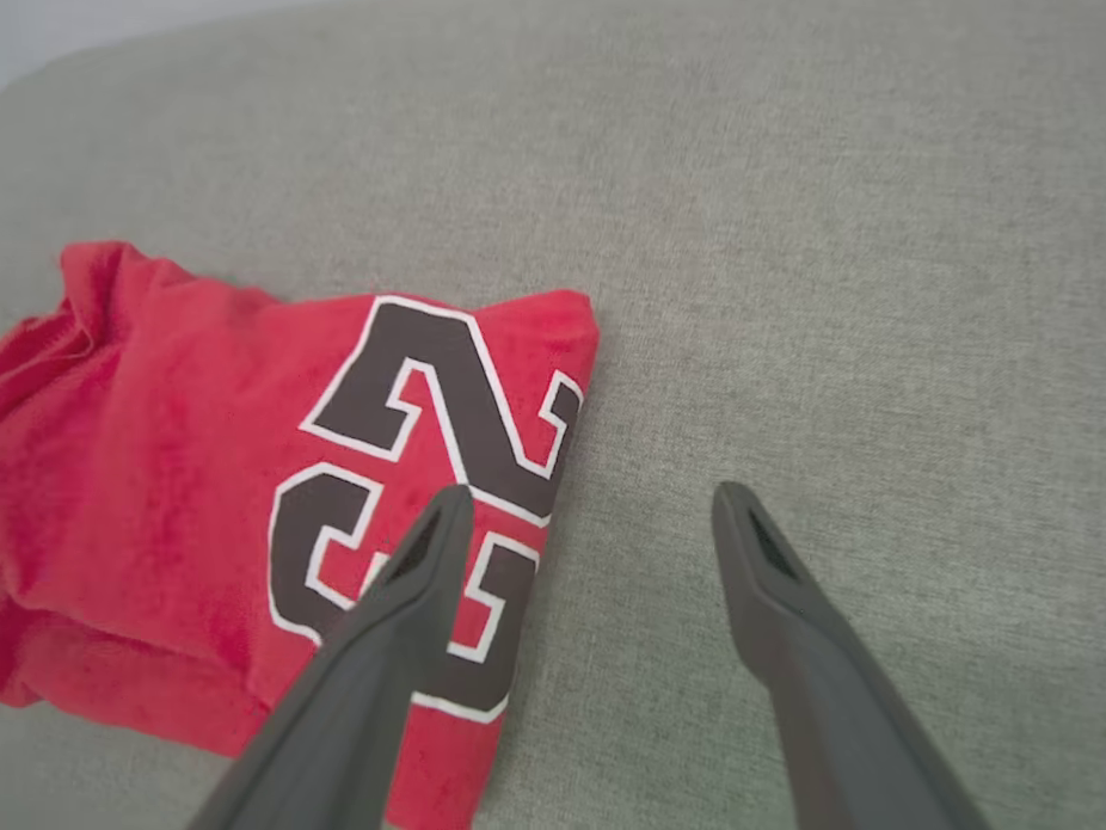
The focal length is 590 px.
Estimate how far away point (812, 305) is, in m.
0.187
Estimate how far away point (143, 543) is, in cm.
16.7
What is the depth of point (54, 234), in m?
0.325
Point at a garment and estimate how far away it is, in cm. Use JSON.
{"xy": [174, 469], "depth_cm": 16.9}
